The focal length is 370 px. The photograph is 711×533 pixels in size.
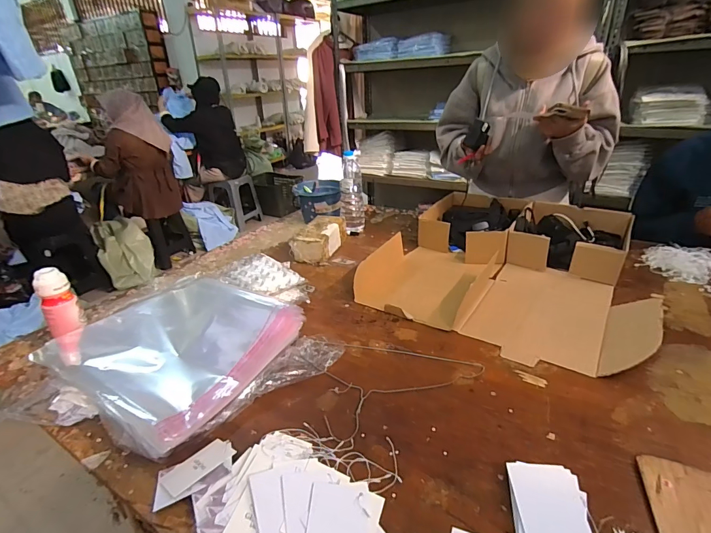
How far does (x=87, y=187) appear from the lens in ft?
7.52

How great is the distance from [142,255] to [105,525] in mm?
1712

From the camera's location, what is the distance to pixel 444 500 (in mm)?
476

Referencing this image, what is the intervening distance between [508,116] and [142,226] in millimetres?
2324

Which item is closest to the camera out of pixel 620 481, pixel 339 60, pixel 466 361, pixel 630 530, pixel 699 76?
pixel 630 530

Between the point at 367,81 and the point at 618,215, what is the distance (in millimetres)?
2132

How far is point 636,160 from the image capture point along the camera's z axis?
1860 mm

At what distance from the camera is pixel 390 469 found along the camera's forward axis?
0.51 m

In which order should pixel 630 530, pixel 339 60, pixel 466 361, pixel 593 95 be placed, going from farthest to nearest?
pixel 339 60, pixel 593 95, pixel 466 361, pixel 630 530

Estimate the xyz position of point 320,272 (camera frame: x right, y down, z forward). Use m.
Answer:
(-0.098, 0.017, 1.048)

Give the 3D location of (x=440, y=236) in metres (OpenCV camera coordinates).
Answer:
(0.245, -0.087, 1.074)

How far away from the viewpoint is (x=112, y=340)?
2.596 feet

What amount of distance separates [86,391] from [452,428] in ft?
1.98

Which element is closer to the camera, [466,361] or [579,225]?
[466,361]

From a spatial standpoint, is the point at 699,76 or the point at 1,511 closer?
the point at 1,511

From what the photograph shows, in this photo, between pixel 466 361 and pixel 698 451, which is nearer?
pixel 698 451

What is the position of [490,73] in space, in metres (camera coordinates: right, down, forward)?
(0.407, -0.582, 1.125)

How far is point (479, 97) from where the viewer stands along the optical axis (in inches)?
45.97

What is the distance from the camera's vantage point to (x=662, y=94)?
172.3 centimetres

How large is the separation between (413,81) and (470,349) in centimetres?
209.7

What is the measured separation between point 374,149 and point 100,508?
90.52 inches

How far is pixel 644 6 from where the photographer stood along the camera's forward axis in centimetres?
163.9

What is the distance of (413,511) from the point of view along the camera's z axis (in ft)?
1.52
